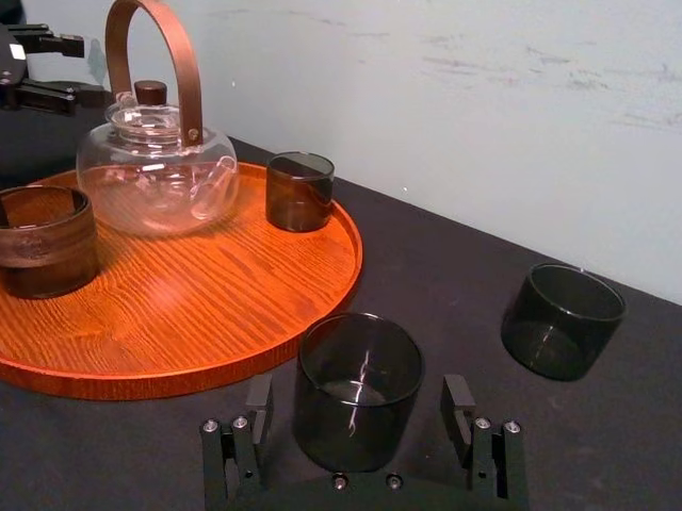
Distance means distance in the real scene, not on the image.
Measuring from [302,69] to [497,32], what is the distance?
0.244 m

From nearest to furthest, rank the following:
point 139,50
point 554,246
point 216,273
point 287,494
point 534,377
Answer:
point 287,494 → point 534,377 → point 216,273 → point 554,246 → point 139,50

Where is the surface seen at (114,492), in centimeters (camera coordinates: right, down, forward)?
(-11.0, 11.1, 20.0)

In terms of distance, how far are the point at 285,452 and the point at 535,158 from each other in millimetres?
369

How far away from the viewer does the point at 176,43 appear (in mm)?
311

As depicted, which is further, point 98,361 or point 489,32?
point 489,32

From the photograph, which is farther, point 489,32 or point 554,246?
point 554,246

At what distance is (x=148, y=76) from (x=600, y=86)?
66.7cm

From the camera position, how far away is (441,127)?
467 mm

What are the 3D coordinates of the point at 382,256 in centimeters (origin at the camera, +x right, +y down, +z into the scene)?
(3.7, -0.6, 40.7)

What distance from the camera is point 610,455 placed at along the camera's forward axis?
0.249 meters

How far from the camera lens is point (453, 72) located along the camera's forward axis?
436mm

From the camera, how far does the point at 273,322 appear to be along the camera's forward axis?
309 mm

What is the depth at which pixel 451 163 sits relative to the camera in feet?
1.569

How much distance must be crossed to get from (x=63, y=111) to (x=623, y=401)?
49.0 centimetres

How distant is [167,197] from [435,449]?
28.4 cm

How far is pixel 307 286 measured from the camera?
0.349 m

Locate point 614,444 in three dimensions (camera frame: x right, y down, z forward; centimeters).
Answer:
(16.7, 11.3, 25.7)

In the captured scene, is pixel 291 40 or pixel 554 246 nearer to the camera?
pixel 554 246

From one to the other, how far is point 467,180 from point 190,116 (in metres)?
0.301

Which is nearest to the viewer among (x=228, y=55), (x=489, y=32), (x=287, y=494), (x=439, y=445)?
(x=287, y=494)

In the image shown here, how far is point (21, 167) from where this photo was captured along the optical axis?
1.563 ft

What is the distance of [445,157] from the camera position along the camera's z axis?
0.479 m
